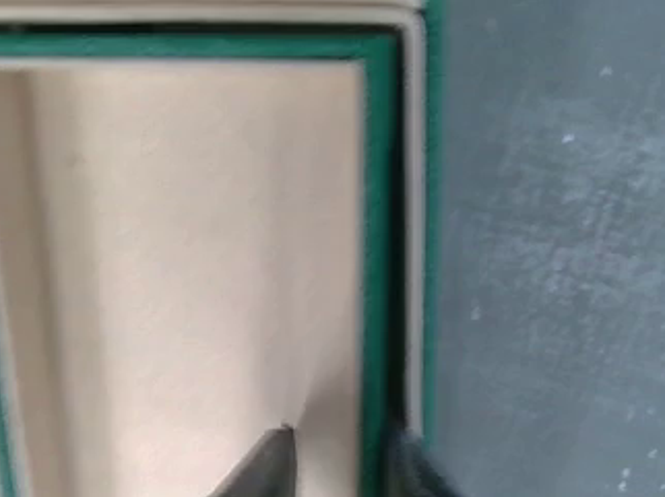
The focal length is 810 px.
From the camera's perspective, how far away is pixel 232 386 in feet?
0.505

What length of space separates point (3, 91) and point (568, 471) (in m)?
0.167

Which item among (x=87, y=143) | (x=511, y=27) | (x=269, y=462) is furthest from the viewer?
(x=511, y=27)

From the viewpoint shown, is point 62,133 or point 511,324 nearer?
point 62,133

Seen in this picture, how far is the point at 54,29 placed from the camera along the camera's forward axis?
0.133m

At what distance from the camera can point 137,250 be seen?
148 mm

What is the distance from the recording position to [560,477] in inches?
8.51

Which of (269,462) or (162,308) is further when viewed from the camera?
(162,308)

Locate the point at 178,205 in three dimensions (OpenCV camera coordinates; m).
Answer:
(-0.027, -0.007, 0.145)

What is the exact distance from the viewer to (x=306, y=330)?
15.1cm

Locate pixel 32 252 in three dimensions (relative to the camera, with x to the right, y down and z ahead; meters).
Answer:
(-0.054, 0.001, 0.149)

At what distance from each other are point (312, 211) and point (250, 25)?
33mm

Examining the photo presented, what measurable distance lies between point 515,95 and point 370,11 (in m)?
0.069

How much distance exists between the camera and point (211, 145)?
0.142m

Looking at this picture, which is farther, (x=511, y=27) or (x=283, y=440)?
(x=511, y=27)

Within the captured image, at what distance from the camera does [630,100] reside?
18.6cm

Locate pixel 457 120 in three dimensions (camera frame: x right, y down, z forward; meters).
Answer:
(0.029, -0.029, 0.191)

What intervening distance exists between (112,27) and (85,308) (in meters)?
0.051

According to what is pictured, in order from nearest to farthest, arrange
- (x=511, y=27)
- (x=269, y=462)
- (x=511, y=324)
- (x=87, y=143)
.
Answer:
(x=269, y=462), (x=87, y=143), (x=511, y=27), (x=511, y=324)

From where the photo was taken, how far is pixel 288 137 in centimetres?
14.0

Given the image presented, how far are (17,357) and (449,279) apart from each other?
4.06 inches

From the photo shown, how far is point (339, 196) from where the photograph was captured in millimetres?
143
